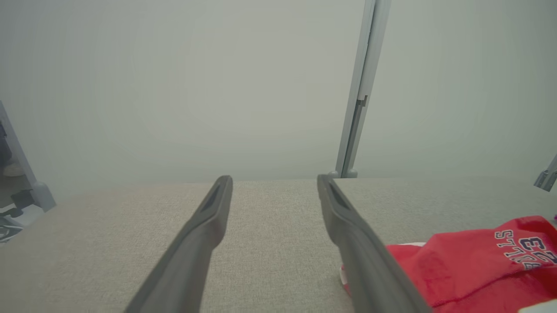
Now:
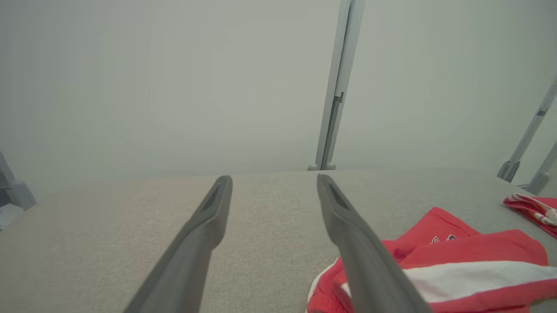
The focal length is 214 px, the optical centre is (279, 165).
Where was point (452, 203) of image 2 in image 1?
[496, 219]
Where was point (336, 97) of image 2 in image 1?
[358, 101]
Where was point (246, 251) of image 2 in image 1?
[267, 270]
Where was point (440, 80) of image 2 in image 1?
[472, 82]
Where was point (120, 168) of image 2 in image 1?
[139, 172]
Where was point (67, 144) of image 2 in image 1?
[88, 147]
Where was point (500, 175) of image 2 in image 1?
[537, 184]
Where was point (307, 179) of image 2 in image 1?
hidden
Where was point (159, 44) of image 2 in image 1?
[179, 48]
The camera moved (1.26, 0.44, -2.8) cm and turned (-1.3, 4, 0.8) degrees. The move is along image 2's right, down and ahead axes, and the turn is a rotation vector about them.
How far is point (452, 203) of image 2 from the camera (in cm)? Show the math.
In image 1: (496, 219)
Lens distortion: too large to triangulate
Estimated depth ≈ 40.0 cm
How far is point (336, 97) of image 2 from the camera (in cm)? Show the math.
In image 1: (358, 101)
Lens distortion: small
Without the rotation = (358, 101) rotated by (1.3, -4, -0.8) degrees = (341, 96)
Shift in x = 341 − 336 = 5 px, too small to triangulate
Estimated depth ≈ 73.8 cm
